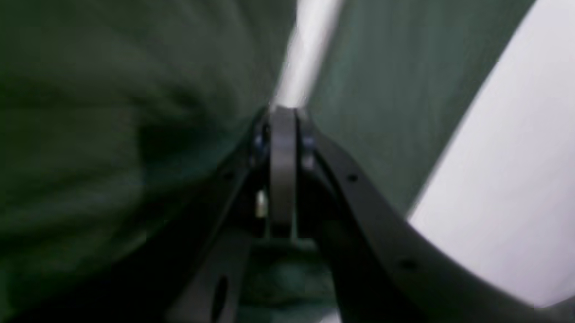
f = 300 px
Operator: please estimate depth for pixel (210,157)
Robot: approximately 131 mm
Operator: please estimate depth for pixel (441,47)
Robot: approximately 158 mm
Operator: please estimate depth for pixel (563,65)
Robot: approximately 196 mm
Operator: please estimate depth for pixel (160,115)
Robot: approximately 120 mm
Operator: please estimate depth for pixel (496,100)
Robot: approximately 184 mm
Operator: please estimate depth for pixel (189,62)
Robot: approximately 118 mm
